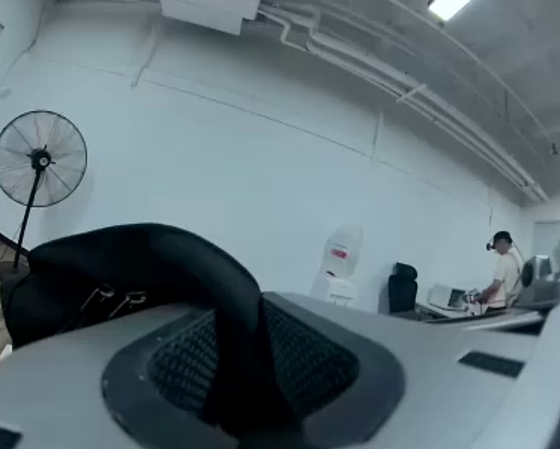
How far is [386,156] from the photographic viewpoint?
2.526m

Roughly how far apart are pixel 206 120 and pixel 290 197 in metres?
1.146

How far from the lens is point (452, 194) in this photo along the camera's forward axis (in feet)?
9.276

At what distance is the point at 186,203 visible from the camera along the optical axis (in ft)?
6.575

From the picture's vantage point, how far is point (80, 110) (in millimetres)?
1646

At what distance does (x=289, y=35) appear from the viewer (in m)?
1.832

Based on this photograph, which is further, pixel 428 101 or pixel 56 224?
pixel 428 101

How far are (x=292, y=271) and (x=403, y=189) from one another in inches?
63.97

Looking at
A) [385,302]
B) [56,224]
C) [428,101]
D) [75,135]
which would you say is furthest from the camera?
[385,302]

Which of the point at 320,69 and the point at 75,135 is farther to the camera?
the point at 320,69

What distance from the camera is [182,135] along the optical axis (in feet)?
6.413

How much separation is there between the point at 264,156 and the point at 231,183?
1.407 feet

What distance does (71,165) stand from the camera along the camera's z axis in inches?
56.51

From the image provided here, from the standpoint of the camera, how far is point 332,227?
2371mm

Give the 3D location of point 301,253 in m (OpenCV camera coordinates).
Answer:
(0.209, 0.285, 2.299)

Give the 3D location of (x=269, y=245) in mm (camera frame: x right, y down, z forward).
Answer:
(-99, 205, 2216)

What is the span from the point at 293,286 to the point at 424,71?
285.4cm

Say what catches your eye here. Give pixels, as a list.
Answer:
- bag [117, 277]
